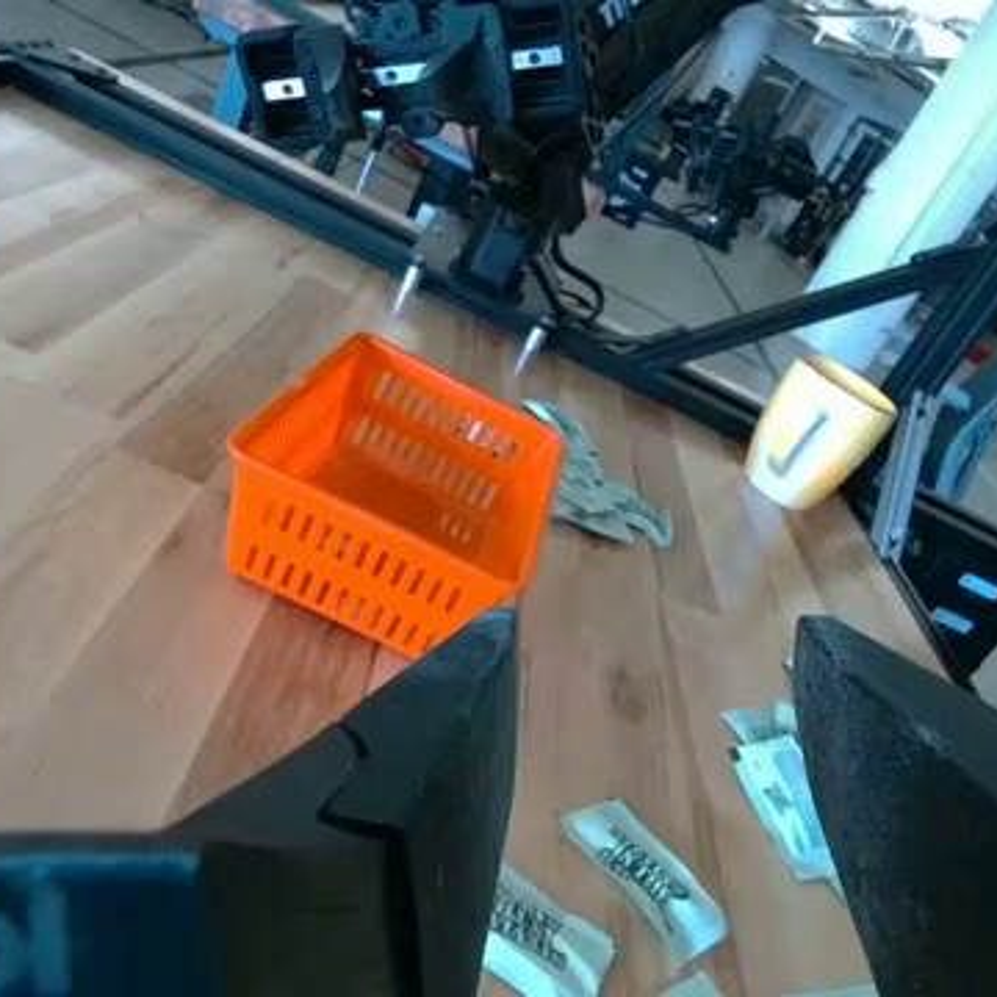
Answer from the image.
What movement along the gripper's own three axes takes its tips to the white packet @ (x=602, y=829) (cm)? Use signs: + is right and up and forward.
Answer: (-0.6, -15.9, 16.3)
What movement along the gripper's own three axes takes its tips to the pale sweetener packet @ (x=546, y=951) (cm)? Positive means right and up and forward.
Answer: (-2.3, -15.8, 10.7)
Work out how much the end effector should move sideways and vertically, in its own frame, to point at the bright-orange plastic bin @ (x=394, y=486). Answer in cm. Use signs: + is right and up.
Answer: (-10.6, -8.4)
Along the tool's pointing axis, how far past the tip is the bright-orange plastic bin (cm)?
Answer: 32.0
